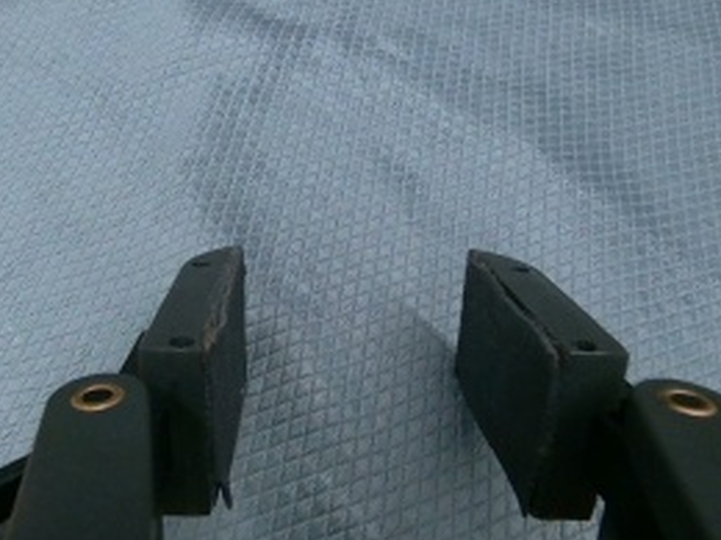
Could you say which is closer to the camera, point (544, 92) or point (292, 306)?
point (292, 306)

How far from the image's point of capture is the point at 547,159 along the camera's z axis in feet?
0.46

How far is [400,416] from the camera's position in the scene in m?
0.11

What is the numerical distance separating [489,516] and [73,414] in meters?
0.07

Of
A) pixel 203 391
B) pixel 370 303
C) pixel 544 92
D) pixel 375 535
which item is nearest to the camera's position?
pixel 203 391

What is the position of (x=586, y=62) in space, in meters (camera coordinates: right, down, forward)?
(0.057, -0.053, 0.159)

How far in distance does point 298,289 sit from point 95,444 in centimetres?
6.2

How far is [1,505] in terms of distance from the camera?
0.06 meters

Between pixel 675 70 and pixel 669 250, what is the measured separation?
0.189ft

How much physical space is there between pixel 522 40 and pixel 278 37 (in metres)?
0.06

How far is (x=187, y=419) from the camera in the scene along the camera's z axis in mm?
70

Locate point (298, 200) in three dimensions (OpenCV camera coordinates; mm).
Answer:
(-13, -15, 128)

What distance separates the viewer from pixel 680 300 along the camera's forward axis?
0.12m

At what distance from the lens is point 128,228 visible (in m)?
0.12

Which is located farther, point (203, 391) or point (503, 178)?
point (503, 178)

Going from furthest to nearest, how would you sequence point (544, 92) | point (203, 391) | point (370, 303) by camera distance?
point (544, 92) → point (370, 303) → point (203, 391)

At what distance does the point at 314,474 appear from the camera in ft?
0.33

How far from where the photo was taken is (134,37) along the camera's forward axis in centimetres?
15.1

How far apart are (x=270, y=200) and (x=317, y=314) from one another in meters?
0.03

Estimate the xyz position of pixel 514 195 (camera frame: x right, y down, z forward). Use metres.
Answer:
(0.033, -0.016, 0.133)

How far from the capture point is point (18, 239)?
0.12 meters

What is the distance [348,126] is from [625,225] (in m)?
0.06

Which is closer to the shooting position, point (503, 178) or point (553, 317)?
point (553, 317)
